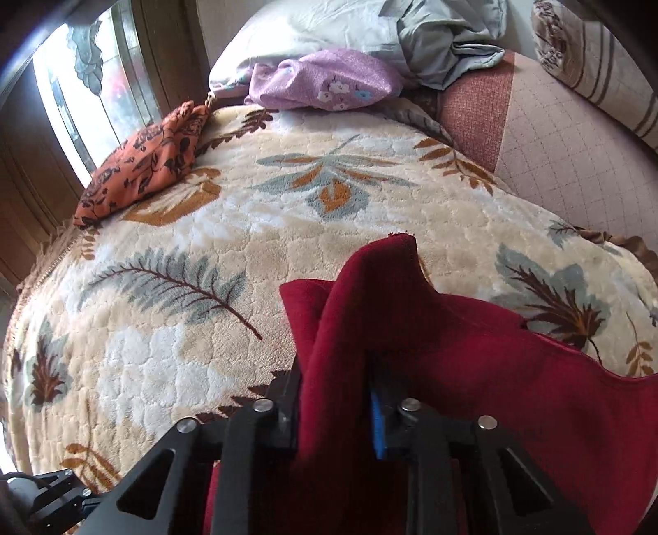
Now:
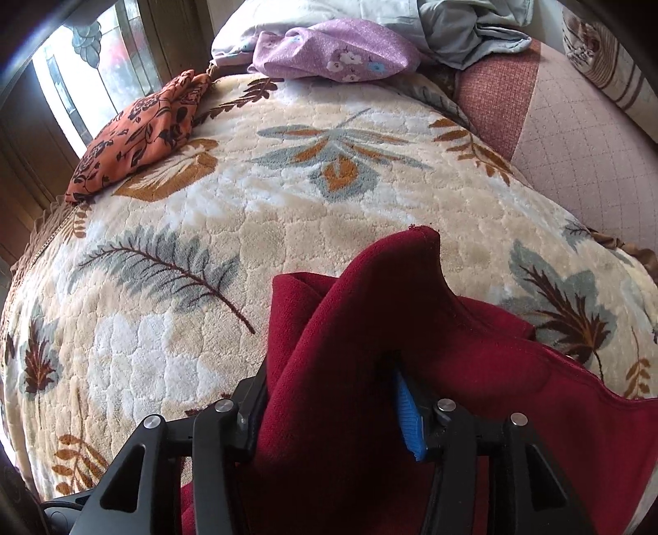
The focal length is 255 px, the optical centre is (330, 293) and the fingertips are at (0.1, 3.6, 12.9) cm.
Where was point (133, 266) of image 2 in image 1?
[144, 284]
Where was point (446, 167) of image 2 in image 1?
[432, 183]
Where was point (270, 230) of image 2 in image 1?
[273, 248]
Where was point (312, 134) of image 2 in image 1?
[307, 162]
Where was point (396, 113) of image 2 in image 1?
[383, 137]
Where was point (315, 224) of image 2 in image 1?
[313, 241]
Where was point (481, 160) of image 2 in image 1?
[465, 174]
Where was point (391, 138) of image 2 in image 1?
[380, 161]
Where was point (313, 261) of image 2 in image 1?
[313, 274]
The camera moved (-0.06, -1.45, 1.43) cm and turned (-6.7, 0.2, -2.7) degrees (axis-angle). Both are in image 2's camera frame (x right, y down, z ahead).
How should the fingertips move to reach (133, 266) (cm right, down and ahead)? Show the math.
In image 1: (144, 284)
Lens distortion: too large to triangulate
Depth ≈ 16.8 cm
Right of the camera ≈ -16.8 cm
Down from the camera ≈ -2.3 cm
Offset = (right, down, depth) − fingertips = (-16.8, -2.3, 16.8) − (0.1, 3.6, 12.9) = (-16.9, -5.9, 3.9) cm
Between the fingers? no
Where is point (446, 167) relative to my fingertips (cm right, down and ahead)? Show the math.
In image 1: (432, 183)
Lens distortion: too large to triangulate
Depth ≈ 20.3 cm
Right of the camera ≈ 11.1 cm
Down from the camera ≈ -12.0 cm
Offset = (right, down, depth) − fingertips = (11.1, -12.0, 20.3) − (0.1, 3.6, 12.9) = (11.0, -15.6, 7.4) cm
Between the fingers? no
